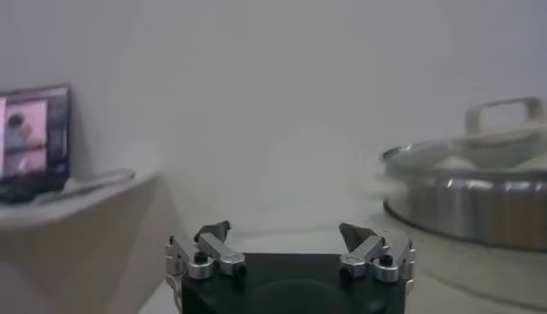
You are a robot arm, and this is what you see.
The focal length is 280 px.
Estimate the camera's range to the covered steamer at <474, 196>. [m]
0.266
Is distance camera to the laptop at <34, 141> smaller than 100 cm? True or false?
True
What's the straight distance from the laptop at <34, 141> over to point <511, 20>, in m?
1.193
